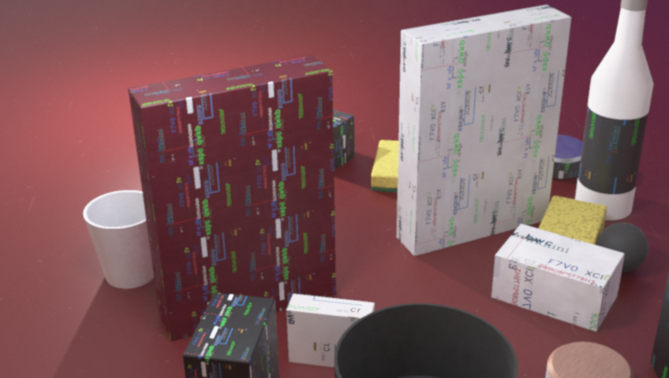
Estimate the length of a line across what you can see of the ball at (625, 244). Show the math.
Physical size ≈ 5.8 cm
Endpoints: (608, 226), (642, 263)
Size in the image = sqrt((642 - 608)^2 + (263 - 226)^2) = 50 px
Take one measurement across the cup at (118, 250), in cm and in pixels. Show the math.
Physical size ≈ 11.9 cm
Endpoints: (111, 192), (124, 288)
Size in the image = sqrt((124 - 111)^2 + (288 - 192)^2) = 97 px
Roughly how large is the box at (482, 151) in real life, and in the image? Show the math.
Physical size ≈ 28.9 cm
Endpoints: (481, 237), (486, 16)
Size in the image = sqrt((486 - 481)^2 + (237 - 16)^2) = 221 px
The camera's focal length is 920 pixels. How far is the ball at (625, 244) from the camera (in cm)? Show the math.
Depth = focal length * physical size / size in the image = 920 * 5.8 / 50 = 106.7 cm
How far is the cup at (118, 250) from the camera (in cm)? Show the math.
Depth = focal length * physical size / size in the image = 920 * 11.9 / 97 = 112.9 cm
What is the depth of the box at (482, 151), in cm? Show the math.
Depth = focal length * physical size / size in the image = 920 * 28.9 / 221 = 120.3 cm
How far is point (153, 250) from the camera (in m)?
1.004
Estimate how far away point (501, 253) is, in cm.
106.5
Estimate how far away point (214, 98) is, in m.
0.915
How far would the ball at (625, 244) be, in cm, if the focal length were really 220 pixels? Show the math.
Depth = focal length * physical size / size in the image = 220 * 5.8 / 50 = 25.5 cm
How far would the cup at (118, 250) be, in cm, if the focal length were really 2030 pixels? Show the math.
Depth = focal length * physical size / size in the image = 2030 * 11.9 / 97 = 249.0 cm
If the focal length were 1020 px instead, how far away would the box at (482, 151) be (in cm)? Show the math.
Depth = focal length * physical size / size in the image = 1020 * 28.9 / 221 = 133.4 cm
